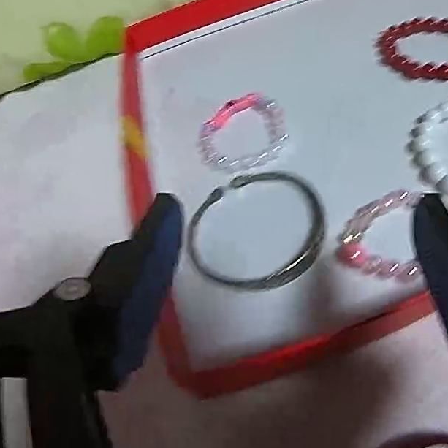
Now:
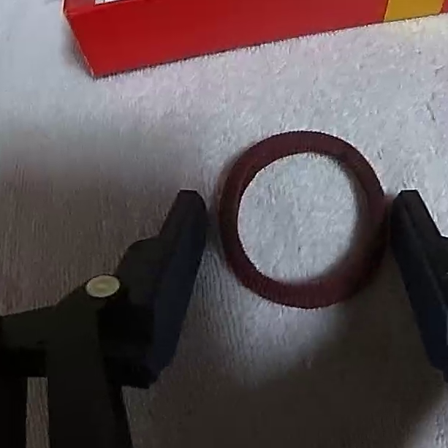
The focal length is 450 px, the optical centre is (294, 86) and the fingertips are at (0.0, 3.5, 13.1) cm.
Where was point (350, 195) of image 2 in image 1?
out of view
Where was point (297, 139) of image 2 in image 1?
[420, 438]
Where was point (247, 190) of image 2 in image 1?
out of view
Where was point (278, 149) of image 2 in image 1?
out of view
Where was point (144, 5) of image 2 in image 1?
[250, 366]
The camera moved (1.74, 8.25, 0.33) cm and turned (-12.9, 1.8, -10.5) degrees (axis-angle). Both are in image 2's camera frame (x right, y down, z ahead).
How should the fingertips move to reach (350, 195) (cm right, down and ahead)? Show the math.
Same point in image 1: out of view, so can't triangulate
Depth by eye ≈ 12.8 cm
Right of the camera = (x − centre x) × depth / focal length = (350 − 294) × 12.8 / 450 = 1.6 cm
Down from the camera = (y − centre y) × depth / focal length = (195 − 86) × 12.8 / 450 = 3.1 cm
From the fingertips = (right, down, depth) − fingertips = (1.6, 3.1, 12.8) − (0.0, 3.5, 13.1) = (1.6, -0.4, -0.3) cm
If I closed now, would that point be between the fingertips? yes
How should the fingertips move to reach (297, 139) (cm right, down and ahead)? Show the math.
Same point in image 1: (420, 438)
Lens distortion: too large to triangulate
Depth by eye ≈ 13.8 cm
Right of the camera = (x − centre x) × depth / focal length = (297 − 294) × 13.8 / 450 = 0.1 cm
Down from the camera = (y − centre y) × depth / focal length = (139 − 86) × 13.8 / 450 = 1.6 cm
From the fingertips = (right, down, depth) − fingertips = (0.1, 1.6, 13.8) − (0.0, 3.5, 13.1) = (0.1, -1.9, 0.7) cm
If I closed now, would that point be between the fingertips? maybe
